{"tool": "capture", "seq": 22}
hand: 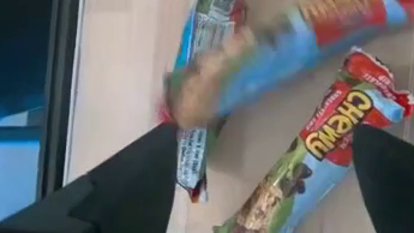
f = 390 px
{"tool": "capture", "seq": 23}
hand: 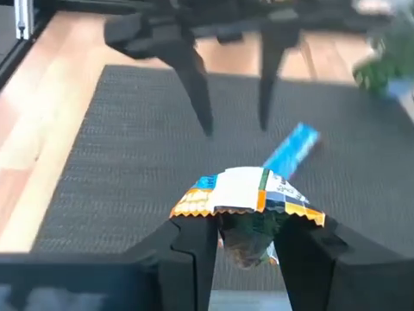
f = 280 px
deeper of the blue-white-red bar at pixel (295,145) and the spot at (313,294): the blue-white-red bar at pixel (295,145)
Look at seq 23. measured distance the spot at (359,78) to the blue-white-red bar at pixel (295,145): 215 mm
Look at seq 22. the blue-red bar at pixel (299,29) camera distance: 161 mm
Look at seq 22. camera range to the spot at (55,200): 67 mm
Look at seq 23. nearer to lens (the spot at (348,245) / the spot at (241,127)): the spot at (348,245)
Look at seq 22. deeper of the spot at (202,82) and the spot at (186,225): the spot at (186,225)
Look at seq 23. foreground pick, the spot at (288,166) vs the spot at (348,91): the spot at (288,166)
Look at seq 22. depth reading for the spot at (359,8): 153 mm
